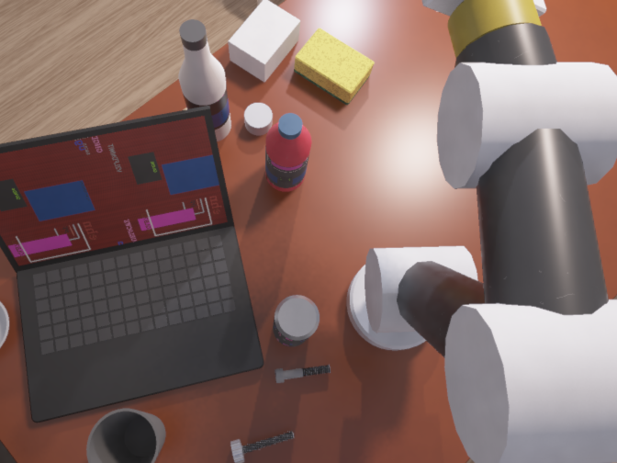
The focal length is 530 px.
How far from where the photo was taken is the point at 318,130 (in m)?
0.83

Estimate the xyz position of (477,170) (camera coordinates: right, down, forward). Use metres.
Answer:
(0.128, -0.046, 0.402)

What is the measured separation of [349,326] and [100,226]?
371mm

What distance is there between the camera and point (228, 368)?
27.97 inches

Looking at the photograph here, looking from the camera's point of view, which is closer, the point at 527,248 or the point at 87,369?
the point at 527,248

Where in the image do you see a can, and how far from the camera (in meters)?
(295, 320), 0.614 meters

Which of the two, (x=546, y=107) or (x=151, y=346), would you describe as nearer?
(x=546, y=107)

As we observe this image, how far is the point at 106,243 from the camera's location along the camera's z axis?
0.73 meters

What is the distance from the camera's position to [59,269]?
2.386 ft

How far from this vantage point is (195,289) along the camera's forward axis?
28.91 inches

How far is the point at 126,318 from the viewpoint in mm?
716

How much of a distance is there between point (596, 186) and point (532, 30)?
516 millimetres

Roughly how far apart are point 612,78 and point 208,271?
0.53 metres

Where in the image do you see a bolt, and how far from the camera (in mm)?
(299, 372), 714 mm

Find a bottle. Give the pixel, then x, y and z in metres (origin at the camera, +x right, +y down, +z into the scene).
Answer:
(286, 152), at (-0.028, -0.101, 0.680)

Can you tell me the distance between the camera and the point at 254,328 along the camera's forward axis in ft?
2.39

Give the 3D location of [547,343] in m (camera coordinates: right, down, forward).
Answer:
(0.137, 0.064, 0.305)

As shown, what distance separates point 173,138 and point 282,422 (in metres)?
0.40

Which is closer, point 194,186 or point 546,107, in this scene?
point 546,107

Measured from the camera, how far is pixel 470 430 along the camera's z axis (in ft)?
1.13
